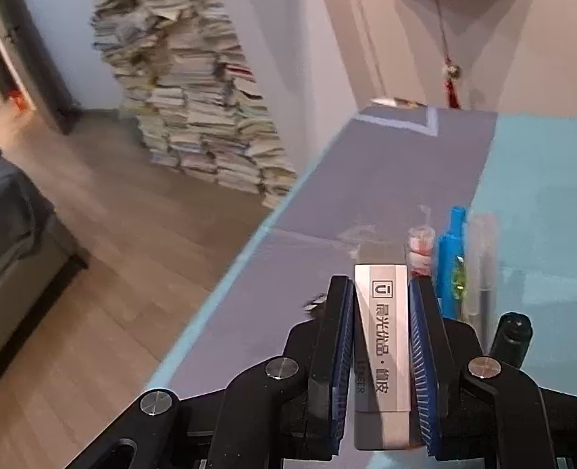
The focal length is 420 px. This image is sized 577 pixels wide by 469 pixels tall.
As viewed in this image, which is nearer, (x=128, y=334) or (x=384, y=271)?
(x=384, y=271)

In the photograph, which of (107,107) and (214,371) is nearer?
(214,371)

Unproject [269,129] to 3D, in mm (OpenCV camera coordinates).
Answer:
(-54, -266, 1049)

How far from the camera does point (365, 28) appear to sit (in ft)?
2.044

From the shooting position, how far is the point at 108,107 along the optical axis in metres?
2.526

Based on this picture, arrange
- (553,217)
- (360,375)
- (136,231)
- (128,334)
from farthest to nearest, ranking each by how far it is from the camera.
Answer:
(136,231) → (128,334) → (553,217) → (360,375)

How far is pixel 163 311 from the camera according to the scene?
3.798 feet

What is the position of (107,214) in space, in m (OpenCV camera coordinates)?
(-0.779, -0.062, 1.668)

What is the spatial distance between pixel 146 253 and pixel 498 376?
1400mm

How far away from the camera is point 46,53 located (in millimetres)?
2641

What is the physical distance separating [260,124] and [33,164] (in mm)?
2498

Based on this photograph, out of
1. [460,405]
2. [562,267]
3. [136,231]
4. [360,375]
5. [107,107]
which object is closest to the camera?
[460,405]

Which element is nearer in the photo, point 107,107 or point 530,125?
point 530,125

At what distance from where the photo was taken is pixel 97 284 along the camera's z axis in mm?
1366

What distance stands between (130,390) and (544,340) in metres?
1.046

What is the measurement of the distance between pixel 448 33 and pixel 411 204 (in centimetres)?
36.4

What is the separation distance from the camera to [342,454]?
22.6 cm

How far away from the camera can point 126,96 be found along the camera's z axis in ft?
4.857

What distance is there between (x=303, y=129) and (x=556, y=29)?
0.518 meters

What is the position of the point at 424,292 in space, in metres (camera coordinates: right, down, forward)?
(0.037, 0.016, 0.109)

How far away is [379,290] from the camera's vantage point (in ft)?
0.383

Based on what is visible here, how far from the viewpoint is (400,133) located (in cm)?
41.1

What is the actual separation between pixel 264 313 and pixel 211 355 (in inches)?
2.15
